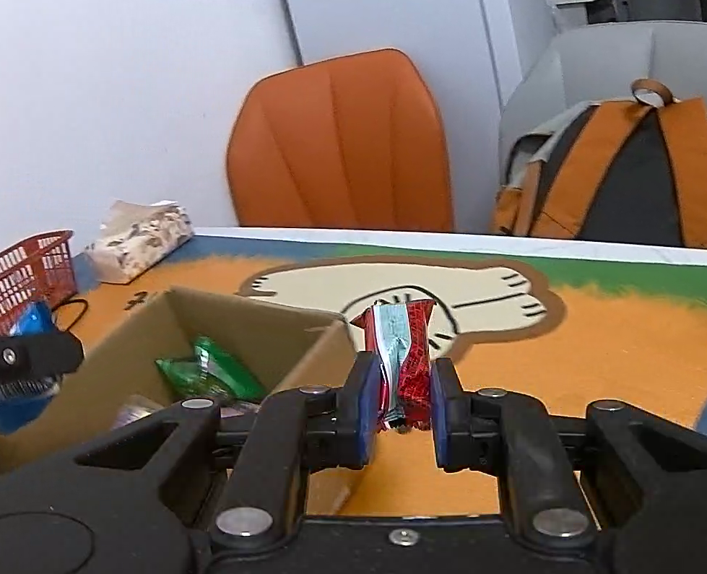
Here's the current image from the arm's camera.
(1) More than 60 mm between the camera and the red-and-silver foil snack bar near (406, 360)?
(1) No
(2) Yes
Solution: (2)
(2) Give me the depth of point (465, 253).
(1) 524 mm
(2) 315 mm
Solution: (1)
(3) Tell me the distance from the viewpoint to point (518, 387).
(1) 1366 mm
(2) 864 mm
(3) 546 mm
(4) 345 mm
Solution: (4)
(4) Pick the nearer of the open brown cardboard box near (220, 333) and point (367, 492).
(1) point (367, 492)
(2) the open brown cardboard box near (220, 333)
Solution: (1)
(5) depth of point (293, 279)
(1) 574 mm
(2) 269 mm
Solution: (1)
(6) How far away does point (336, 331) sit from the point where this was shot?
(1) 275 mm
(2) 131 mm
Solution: (1)
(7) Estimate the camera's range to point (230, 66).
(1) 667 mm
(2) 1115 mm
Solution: (2)
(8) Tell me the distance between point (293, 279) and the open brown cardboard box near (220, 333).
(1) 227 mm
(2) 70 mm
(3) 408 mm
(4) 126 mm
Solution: (1)
